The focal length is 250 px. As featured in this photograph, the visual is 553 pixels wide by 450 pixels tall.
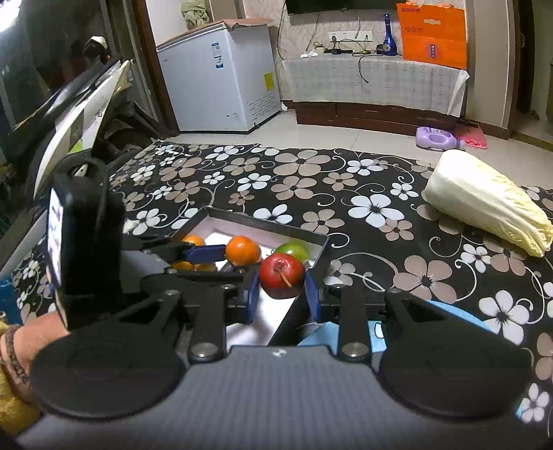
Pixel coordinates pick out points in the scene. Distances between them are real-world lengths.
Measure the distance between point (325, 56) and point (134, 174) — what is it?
4.951ft

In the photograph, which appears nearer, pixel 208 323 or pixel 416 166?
pixel 208 323

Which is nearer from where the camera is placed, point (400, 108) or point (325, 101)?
point (400, 108)

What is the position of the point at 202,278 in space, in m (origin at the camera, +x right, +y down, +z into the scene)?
(-0.053, 0.045, 0.165)

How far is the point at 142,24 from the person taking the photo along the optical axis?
4.905ft

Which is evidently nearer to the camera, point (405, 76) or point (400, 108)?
point (405, 76)

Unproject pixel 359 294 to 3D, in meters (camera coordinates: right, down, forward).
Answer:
(0.028, 0.029, 0.086)

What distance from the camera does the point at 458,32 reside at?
886 millimetres

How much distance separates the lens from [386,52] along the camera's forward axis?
141.5 cm

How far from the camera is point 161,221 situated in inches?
15.48

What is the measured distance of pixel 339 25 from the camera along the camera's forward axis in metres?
1.55

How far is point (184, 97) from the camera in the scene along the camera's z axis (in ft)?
6.24

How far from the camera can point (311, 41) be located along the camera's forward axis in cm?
174.5

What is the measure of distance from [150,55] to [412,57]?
2.02 meters

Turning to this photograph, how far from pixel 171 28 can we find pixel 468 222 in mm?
2583

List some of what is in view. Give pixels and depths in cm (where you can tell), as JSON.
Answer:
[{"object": "blue cloth", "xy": [373, 327]}, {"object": "red apple", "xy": [282, 275], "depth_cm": 13.2}]

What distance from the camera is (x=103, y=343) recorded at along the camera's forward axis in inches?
1.89

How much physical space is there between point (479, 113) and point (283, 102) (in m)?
1.69
